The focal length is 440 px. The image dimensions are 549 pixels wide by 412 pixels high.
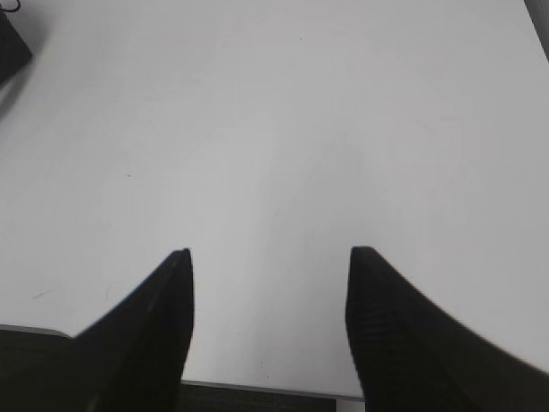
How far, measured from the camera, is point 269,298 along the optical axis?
0.349 m

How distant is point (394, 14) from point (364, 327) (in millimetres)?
530

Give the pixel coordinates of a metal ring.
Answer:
[5, 0]

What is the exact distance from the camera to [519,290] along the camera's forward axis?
0.354m

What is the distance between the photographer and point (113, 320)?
0.084 metres

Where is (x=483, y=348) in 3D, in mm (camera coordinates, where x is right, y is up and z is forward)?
(35, -24, 75)

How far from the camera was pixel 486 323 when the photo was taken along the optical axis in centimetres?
34.1

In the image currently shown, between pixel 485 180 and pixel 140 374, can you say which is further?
pixel 485 180

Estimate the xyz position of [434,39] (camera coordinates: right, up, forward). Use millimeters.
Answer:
(191, 199, 518)

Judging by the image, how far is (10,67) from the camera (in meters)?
0.462

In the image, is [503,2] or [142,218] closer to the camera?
[142,218]

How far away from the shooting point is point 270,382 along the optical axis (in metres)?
0.318

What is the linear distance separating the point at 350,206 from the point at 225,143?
0.451 feet

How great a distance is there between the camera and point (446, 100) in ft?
1.524

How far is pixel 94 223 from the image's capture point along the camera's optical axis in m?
0.381

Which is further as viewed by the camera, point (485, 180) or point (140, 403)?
point (485, 180)

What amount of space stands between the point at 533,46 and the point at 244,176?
1.265 feet

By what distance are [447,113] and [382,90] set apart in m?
0.071
